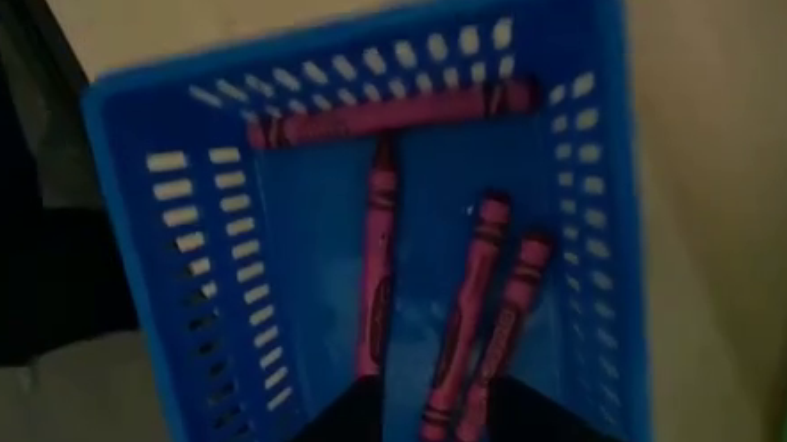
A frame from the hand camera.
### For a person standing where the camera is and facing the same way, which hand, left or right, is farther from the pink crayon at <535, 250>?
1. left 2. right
1. left

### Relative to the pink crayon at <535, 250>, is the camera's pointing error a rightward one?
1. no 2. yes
1. no

